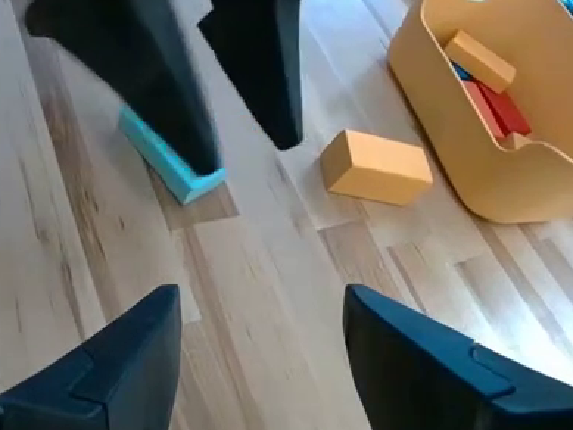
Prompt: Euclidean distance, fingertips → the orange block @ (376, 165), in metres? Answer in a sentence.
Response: The orange block @ (376, 165) is located 0.199 metres from the end effector's fingertips.

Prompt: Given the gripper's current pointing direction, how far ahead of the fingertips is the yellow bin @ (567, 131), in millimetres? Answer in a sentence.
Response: Depth-wise, along the approach, the yellow bin @ (567, 131) lies in front of the fingers by 287 millimetres.

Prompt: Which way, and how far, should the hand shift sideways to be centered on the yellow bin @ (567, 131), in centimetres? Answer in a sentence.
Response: Measured left/right from the fingertips, the yellow bin @ (567, 131) sits 26.5 centimetres to the right.

